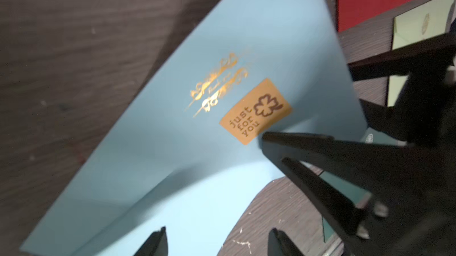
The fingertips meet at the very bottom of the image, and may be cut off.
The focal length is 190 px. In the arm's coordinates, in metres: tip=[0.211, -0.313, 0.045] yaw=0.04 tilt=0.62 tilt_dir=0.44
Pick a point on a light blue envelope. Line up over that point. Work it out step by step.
Light blue envelope: pixel (170, 171)
Spot straight below the gripper: (186, 211)
Gap right in the image ≈ -0.009 m
Gap up in the image ≈ 0.027 m
Image right, in the arm's axes = (cos(yaw), sin(yaw)) = (cos(0.04), sin(0.04)) = (0.999, 0.040)
Image up, in the arm's axes = (-sin(yaw), cos(yaw)) = (-0.040, 0.999)
Move = gap right × image right + gap up × image up = -0.009 × (0.999, 0.040) + 0.027 × (-0.040, 0.999) = (-0.010, 0.027) m
Target = tip + move = (0.211, -0.313) + (-0.010, 0.027) = (0.201, -0.286) m
Length of the move = √((-0.010)² + 0.027²) = 0.029 m
Already lined up (within 0.02 m)? 0.029 ≥ 0.02, so no
